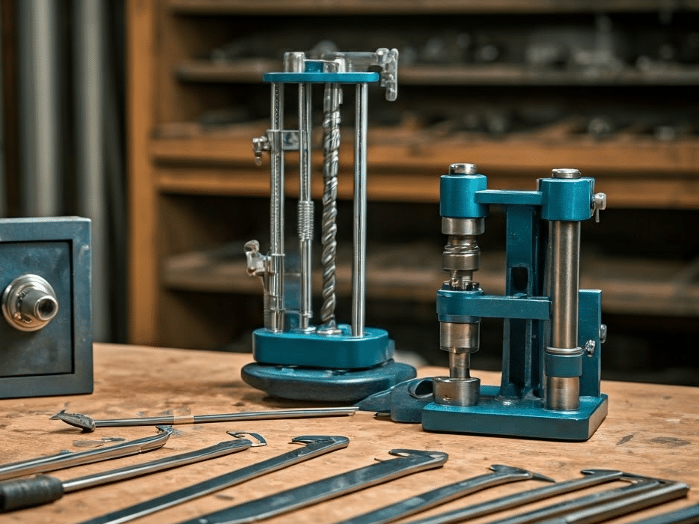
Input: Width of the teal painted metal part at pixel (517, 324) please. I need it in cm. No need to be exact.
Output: 13 cm
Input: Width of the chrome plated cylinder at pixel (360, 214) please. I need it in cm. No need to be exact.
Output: 1 cm
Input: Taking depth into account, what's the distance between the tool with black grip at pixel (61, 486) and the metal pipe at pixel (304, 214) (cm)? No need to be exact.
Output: It's about 40 cm.
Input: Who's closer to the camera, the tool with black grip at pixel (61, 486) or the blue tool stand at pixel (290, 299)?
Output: Going with the tool with black grip.
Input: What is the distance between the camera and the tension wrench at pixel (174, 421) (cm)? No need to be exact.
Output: Approximately 156 cm.
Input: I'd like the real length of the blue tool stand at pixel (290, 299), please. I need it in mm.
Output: It's 289 mm long.
